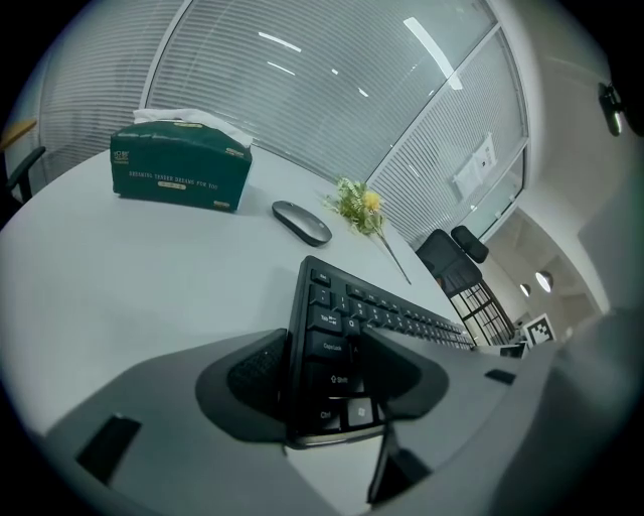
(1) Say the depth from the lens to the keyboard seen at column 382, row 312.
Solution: 11.9 centimetres.
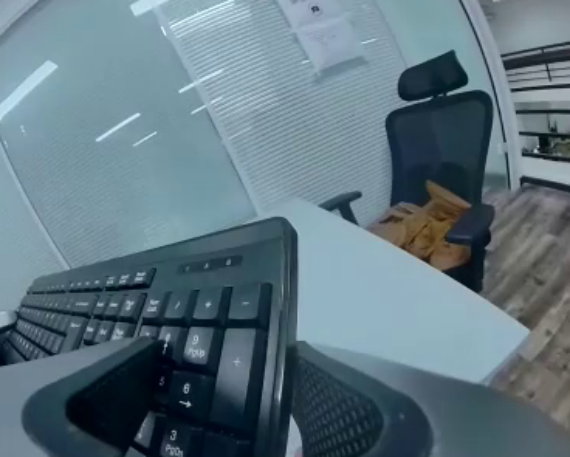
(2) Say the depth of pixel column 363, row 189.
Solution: 122.9 centimetres.
